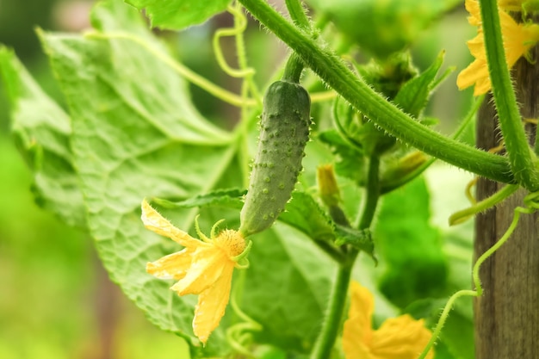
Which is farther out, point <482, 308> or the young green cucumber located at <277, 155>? Point <482, 308>
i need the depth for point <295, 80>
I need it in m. 0.477m
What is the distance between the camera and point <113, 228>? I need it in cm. 64.0cm
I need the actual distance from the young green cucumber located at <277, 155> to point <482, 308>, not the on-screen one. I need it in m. 0.161m
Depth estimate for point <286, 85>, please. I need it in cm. 46.8cm
